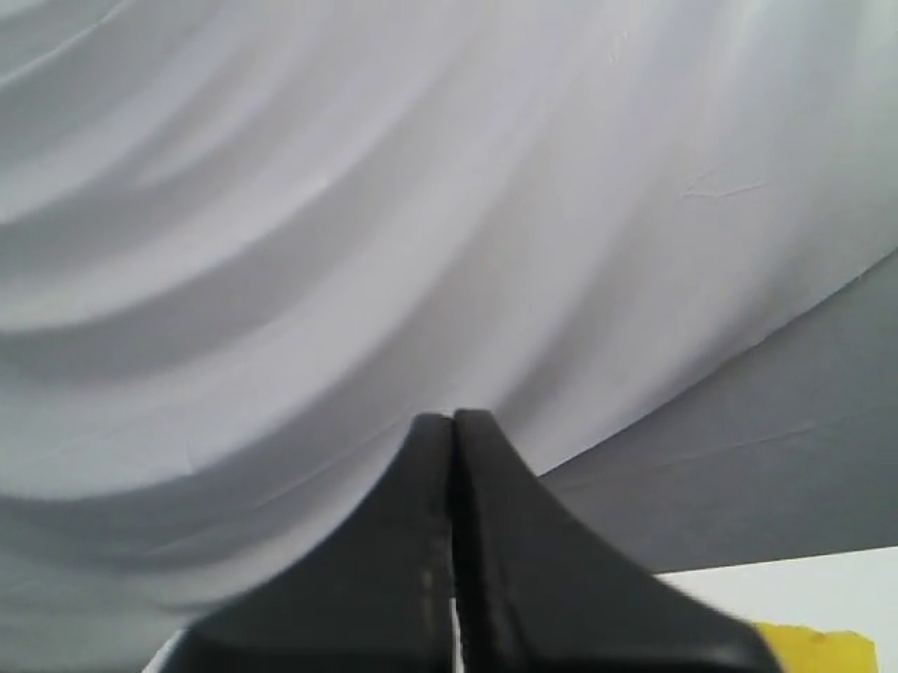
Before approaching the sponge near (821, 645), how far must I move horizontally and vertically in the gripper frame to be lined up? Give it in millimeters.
216 millimeters to the right and 255 millimeters down
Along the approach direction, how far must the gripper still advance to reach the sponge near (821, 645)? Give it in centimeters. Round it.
roughly 21 centimeters
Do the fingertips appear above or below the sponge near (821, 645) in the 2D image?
above
